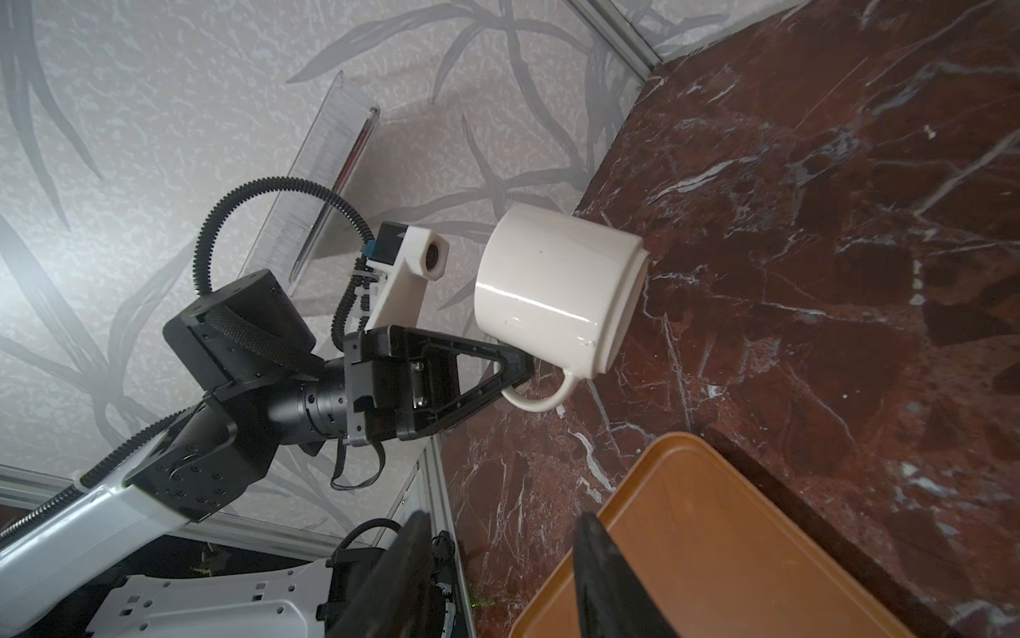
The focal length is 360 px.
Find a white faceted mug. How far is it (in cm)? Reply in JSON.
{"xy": [561, 271], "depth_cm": 18.6}
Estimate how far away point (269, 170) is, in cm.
52.4
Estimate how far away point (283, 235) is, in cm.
52.1
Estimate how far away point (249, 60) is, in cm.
48.1
